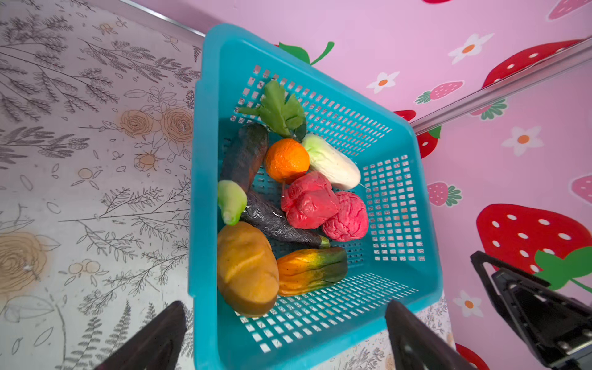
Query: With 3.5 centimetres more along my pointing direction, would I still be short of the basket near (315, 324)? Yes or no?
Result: Yes.
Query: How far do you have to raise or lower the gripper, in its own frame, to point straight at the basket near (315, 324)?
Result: Down by 10.1 centimetres.
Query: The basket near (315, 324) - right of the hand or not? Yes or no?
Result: Yes.
